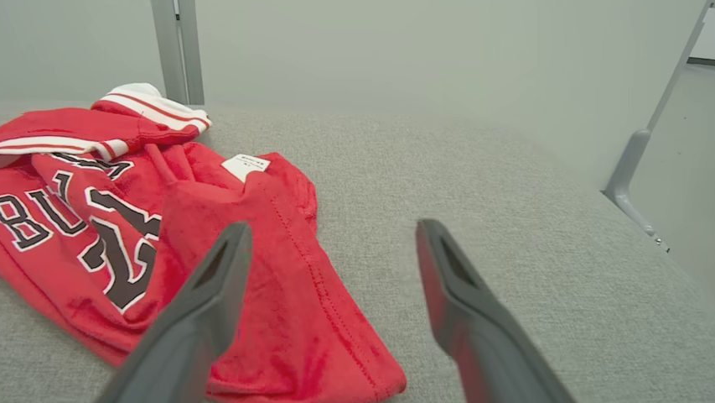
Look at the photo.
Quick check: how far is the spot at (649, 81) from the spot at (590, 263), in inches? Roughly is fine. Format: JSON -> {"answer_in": 31}
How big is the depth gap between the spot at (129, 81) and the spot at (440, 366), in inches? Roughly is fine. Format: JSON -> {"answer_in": 21}
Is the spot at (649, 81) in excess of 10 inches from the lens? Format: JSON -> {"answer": true}
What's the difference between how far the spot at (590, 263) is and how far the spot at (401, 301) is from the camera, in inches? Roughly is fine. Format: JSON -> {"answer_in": 2}
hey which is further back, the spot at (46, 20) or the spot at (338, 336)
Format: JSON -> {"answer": "spot at (46, 20)"}
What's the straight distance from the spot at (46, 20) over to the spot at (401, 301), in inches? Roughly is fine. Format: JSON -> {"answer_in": 32}
